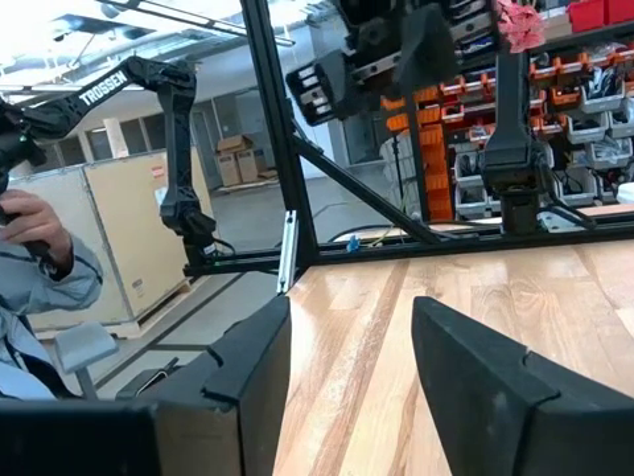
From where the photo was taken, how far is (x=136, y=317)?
9.180 feet

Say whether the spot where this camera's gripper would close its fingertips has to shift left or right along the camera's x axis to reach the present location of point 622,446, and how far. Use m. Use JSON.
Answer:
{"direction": "right", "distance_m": 0.022}

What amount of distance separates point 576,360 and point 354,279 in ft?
1.112

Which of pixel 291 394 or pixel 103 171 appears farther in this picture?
pixel 103 171

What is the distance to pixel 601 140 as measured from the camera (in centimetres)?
189.1

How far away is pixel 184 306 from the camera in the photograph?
3129 millimetres

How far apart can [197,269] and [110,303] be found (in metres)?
2.203

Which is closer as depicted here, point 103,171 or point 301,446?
point 301,446

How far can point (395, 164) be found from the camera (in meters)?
2.764

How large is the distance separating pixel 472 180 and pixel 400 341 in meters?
1.841

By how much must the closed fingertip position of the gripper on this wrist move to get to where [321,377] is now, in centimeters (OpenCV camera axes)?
(-0.4, 12.4, 32.5)

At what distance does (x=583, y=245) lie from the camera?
61.3cm

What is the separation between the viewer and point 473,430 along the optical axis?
7.3cm

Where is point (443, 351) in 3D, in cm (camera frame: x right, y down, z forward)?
(2.5, 2.2, 8.4)

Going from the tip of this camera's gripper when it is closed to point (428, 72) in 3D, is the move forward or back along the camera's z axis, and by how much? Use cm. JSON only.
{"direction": "forward", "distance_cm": 22.3}

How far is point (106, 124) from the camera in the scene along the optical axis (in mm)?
3576

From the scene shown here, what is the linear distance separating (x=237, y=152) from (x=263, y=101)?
4.036 metres

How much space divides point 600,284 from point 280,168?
1.616 feet

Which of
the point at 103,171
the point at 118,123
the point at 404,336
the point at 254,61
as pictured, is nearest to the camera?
the point at 404,336

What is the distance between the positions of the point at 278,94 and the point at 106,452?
0.712 m

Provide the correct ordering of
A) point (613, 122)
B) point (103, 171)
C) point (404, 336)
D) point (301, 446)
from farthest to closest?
point (103, 171) > point (613, 122) > point (404, 336) > point (301, 446)

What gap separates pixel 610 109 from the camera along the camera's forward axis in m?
1.837

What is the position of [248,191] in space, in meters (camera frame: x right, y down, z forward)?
(-0.775, -0.532, 4.805)

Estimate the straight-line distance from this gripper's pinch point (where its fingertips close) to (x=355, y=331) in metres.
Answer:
0.416

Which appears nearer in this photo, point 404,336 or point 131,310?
point 404,336

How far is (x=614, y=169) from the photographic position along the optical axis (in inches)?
75.03

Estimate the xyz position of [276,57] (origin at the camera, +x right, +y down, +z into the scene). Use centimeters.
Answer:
(-6.7, -29.6, 69.4)
